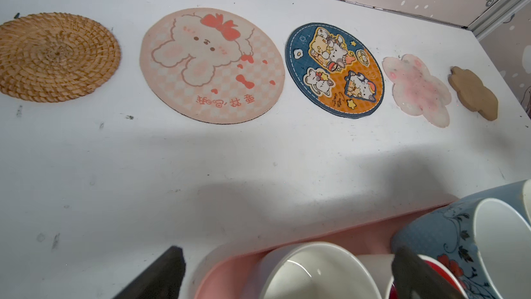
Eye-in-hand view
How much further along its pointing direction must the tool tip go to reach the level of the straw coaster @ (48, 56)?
0.163 m
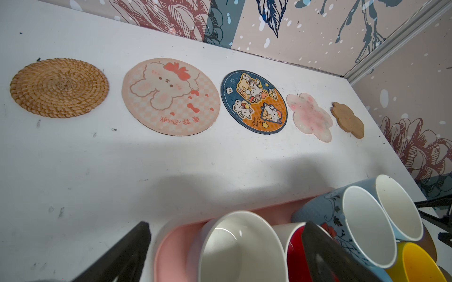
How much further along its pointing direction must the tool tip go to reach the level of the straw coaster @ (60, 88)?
0.176 m
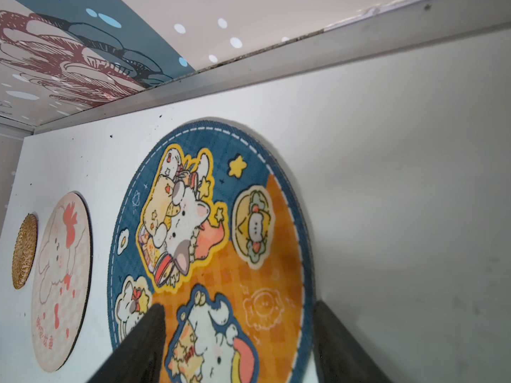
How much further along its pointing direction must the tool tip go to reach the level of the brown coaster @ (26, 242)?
0.230 m
